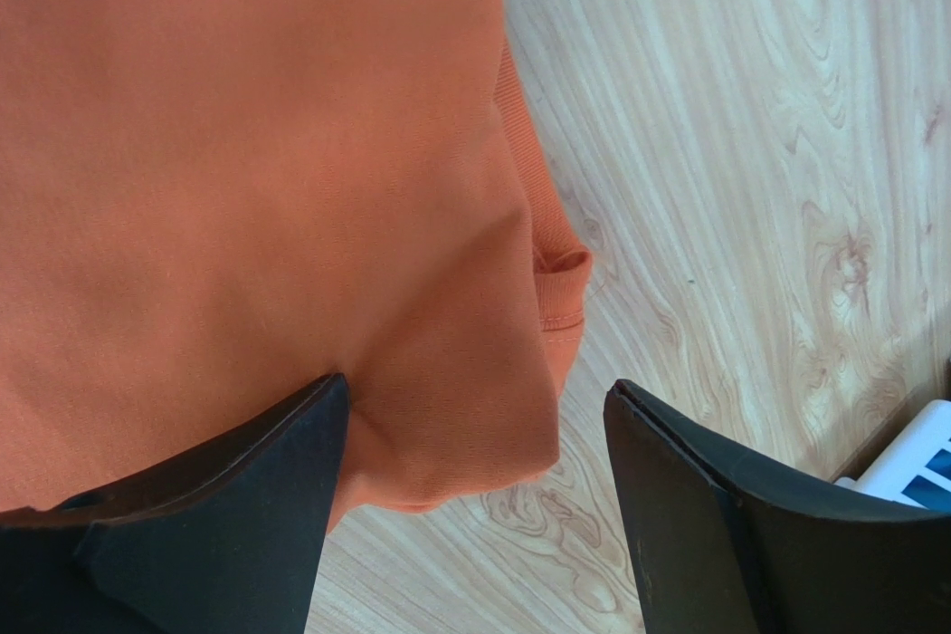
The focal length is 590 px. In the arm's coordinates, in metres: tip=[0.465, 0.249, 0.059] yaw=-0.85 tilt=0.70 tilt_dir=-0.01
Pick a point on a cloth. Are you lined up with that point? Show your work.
Cloth: pixel (232, 206)
Where the gripper would land if lowered straight down: (466, 382)
Error right in the picture ≈ -0.048 m
Error up in the picture ≈ 0.049 m
Picture right, in the arm's axes = (cos(yaw), sin(yaw)) = (cos(-0.85), sin(-0.85)) = (0.660, -0.751)
Picture up, in the arm's axes = (-sin(yaw), cos(yaw)) = (0.751, 0.660)
Move = error right · picture right + error up · picture up = -0.048 · (0.660, -0.751) + 0.049 · (0.751, 0.660) = (0.005, 0.068) m
Goal = tip + move = (0.465, 0.249) + (0.005, 0.068) = (0.470, 0.317) m
Length of the move = √(0.005² + 0.068²) = 0.068 m
Lined up (within 0.02 m)? 0.068 ≥ 0.02, so no
